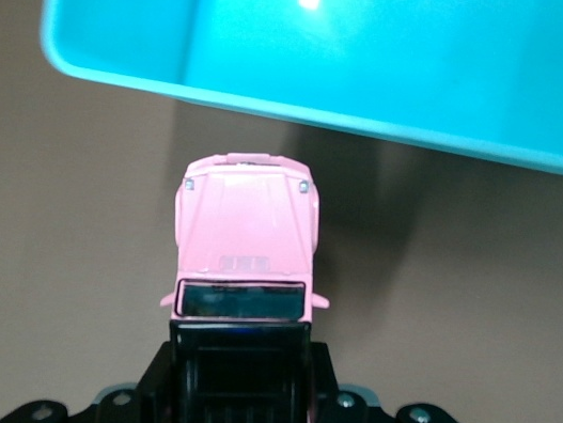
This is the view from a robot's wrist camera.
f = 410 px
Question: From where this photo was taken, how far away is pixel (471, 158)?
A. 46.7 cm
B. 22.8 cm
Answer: B.

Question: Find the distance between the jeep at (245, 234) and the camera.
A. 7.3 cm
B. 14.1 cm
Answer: B.

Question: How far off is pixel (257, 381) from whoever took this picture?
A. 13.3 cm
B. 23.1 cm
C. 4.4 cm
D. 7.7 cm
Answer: A.

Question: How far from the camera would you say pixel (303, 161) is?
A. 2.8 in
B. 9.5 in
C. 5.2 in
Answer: B.

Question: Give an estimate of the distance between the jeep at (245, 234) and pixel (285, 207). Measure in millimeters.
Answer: 17 mm

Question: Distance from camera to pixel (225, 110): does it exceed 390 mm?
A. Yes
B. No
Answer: B.

